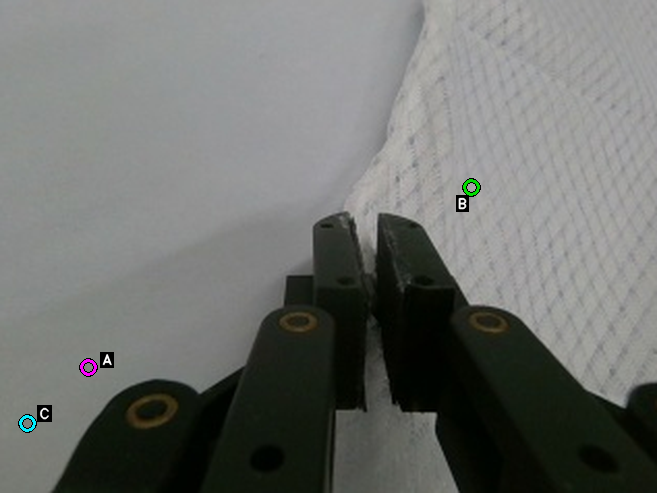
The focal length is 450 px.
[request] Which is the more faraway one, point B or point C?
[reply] point B
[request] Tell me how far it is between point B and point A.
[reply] 4.4 inches
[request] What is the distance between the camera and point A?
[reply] 3.9 inches
